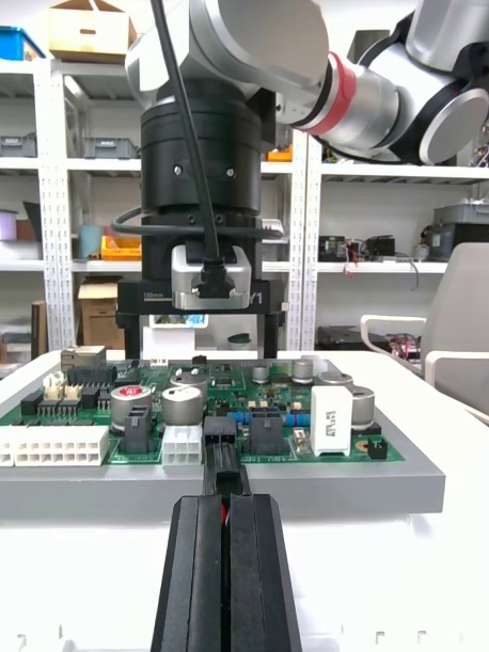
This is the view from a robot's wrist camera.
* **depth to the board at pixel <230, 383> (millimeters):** 243
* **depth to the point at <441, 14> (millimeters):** 350
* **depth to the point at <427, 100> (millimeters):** 375
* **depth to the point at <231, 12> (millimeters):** 242
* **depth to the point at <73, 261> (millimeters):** 2296
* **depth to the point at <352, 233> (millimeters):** 2816
